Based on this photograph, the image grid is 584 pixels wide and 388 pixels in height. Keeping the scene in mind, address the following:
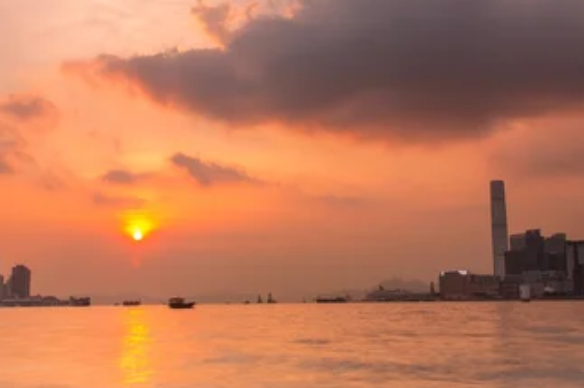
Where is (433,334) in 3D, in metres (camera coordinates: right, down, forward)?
(12.61, 12.63, 60.12)

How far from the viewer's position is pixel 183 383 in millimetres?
28034

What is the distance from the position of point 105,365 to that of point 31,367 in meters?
3.69

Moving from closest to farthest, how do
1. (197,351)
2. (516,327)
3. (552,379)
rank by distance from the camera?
(552,379) < (197,351) < (516,327)

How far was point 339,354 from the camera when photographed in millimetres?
40238

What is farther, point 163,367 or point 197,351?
point 197,351

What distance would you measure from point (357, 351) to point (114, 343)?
75.7ft

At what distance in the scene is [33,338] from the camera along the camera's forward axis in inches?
2497

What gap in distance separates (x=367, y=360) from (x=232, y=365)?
726cm

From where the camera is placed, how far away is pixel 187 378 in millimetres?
30011

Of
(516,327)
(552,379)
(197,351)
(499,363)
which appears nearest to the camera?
(552,379)

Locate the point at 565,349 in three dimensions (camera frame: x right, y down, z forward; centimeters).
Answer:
(1759, 1005, 4313)

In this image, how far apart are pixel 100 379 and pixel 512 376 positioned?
58.8ft

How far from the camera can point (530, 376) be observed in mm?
29066

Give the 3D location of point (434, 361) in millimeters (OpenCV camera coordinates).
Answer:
(7460, 8794, 35127)

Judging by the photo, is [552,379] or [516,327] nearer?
[552,379]

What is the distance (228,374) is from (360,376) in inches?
245

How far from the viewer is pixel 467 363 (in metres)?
34.3

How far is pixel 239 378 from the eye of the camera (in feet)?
96.9

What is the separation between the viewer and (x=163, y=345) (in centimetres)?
5310

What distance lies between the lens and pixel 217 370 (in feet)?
107

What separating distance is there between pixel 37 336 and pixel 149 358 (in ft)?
101

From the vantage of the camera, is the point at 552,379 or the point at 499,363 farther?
the point at 499,363
